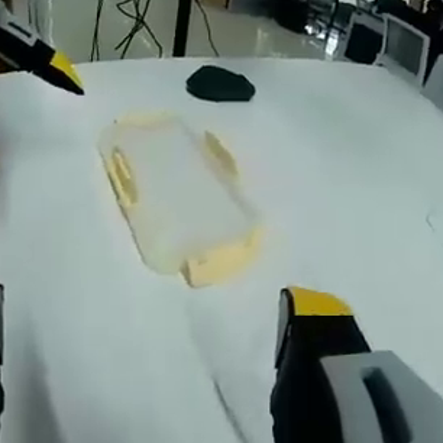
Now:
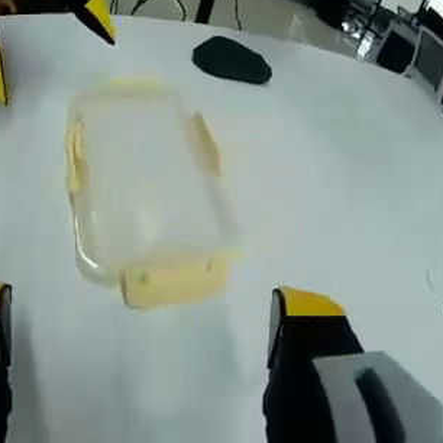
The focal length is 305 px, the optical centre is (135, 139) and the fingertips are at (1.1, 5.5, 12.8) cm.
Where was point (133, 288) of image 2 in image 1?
[195, 270]
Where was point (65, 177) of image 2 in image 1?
[115, 197]
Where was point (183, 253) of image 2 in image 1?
[223, 238]
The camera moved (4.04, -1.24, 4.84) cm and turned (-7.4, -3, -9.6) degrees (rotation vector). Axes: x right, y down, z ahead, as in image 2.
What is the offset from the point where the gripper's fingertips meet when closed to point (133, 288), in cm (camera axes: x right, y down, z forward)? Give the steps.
In image 1: (195, 270)
Lens distortion: large, but it mostly cancels out here
With the camera's turn undone = (195, 270) rotated by (7.4, 3, 9.6) degrees = (190, 236)
Shift in x = 190 − 133 = 57 px
Pixels from centre = 190 − 135 = 55 px
Depth = (focal length × move right − pixels from centre × move ahead) / shift = (305 × 4.04 − 55 × 4.84) / 57 = (1232.2 − 266.2) / 57 = 966 / 57 = 16.9 cm
Right of the camera ≈ -0.1 cm
Down from the camera ≈ 9.0 cm
From the fingertips = (right, down, depth) − fingertips = (-0.1, 9.0, 16.9) − (1.1, 5.5, 12.8) = (-1.2, 3.5, 4.1) cm
Is that point where the fingertips would close? no
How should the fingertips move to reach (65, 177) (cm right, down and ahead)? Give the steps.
In image 1: (115, 197)
Lens distortion: small
With the camera's turn undone = (115, 197) rotated by (7.4, 3, 9.6) degrees = (125, 154)
Shift in x = 125 − 65 = 60 px
Pixels from centre = 125 − 135 = -10 px
Depth = (focal length × move right − pixels from centre × move ahead) / shift = (305 × 4.04 − (-10) × 4.84) / 60 = (1232.2 − (-48.4)) / 60 = 1280.6 / 60 = 21.3 cm
Right of the camera = (x − centre x) × depth / focal length = (65 − 135) × 21.3 / 305 = -4.9 cm
Down from the camera = (y − centre y) × depth / focal length = (177 − 139) × 21.3 / 305 = 2.7 cm
From the fingertips = (right, down, depth) − fingertips = (-4.9, 2.7, 21.3) − (1.1, 5.5, 12.8) = (-6.0, -2.8, 8.5) cm
Is that point where the fingertips would close? no
